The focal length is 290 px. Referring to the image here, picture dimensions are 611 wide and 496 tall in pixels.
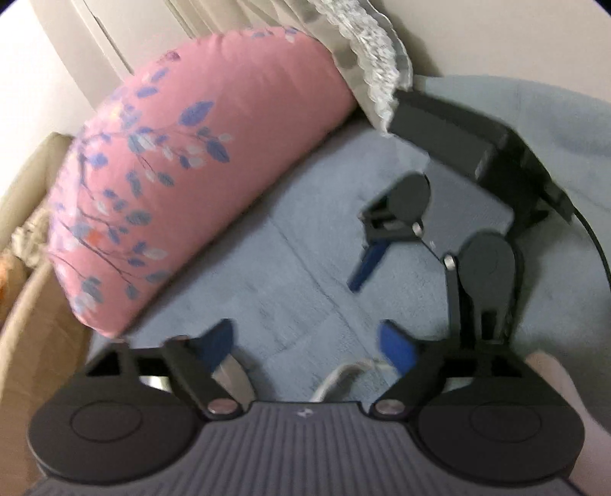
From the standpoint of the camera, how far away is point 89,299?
1.120 ft

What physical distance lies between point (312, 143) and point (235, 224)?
0.625 ft

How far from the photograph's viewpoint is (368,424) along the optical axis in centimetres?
5.2

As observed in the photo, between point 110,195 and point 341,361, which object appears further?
point 110,195

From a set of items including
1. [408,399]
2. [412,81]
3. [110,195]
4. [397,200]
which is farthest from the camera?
[412,81]

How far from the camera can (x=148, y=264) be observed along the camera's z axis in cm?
37.4

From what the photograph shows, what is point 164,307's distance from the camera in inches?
15.83

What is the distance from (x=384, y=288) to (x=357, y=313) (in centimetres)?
3.3

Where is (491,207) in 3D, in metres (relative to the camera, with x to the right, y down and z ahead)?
(0.113, -0.031, 0.144)

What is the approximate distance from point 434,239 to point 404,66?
1.085ft

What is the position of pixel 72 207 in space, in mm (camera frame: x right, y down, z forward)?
(-359, -77, 320)

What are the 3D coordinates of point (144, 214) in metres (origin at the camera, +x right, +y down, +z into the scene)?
(-0.223, -0.060, 0.343)

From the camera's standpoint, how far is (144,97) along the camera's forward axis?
1.076ft

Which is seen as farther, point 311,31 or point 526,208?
point 311,31

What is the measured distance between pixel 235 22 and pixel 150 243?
2.301ft

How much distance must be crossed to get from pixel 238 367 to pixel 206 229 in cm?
23.5

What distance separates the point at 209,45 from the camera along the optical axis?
35.8 centimetres

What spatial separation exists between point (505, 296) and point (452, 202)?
0.07 meters

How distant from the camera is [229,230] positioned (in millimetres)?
464

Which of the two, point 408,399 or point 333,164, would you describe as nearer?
point 408,399

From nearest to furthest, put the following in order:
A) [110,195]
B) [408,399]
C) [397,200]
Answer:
[408,399], [397,200], [110,195]

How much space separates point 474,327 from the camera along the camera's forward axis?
5.94 inches

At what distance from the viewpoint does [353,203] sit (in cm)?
32.7
